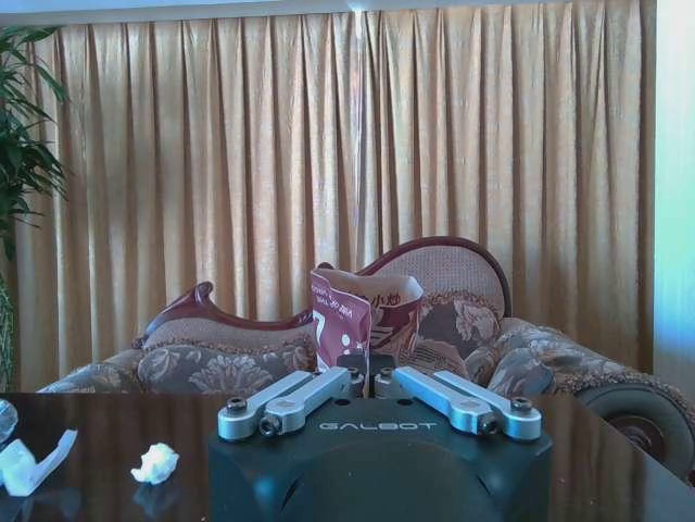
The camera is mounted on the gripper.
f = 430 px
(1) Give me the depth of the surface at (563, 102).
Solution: About 238 centimeters.
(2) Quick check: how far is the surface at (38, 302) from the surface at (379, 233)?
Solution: About 206 centimeters.
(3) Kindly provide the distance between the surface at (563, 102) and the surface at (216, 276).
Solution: About 221 centimeters.
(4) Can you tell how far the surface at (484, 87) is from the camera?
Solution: About 239 centimeters.
